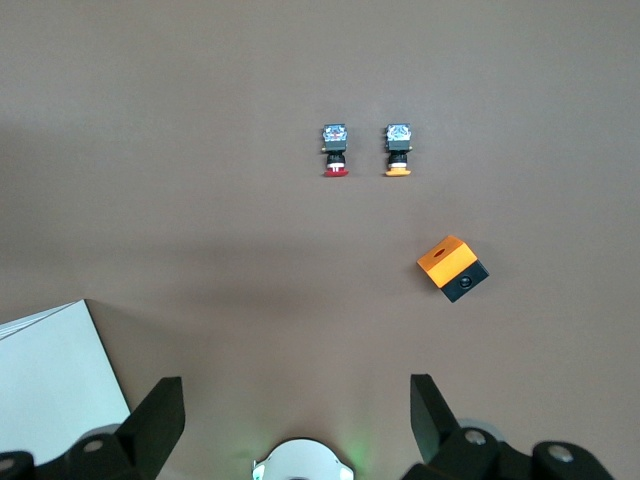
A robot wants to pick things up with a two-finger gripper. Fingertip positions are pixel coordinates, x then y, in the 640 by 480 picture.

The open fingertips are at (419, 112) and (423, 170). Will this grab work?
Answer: No

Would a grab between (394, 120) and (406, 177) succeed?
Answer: Yes

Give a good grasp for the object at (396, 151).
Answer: [[380, 150], [415, 150]]

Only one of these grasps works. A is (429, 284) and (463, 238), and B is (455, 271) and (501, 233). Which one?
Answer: A

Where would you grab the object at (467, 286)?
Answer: [[429, 286], [475, 250]]

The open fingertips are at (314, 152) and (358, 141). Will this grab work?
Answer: Yes

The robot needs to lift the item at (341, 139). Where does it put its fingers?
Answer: [[318, 152], [352, 151]]

